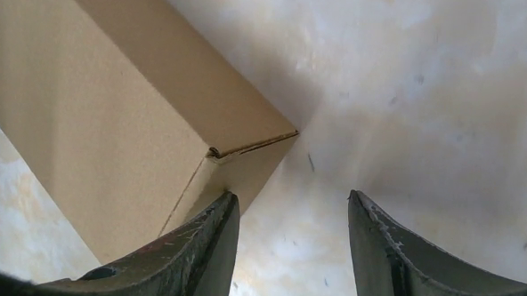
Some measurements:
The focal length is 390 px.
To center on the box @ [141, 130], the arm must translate left.
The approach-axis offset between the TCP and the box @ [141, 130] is 0.011 m.
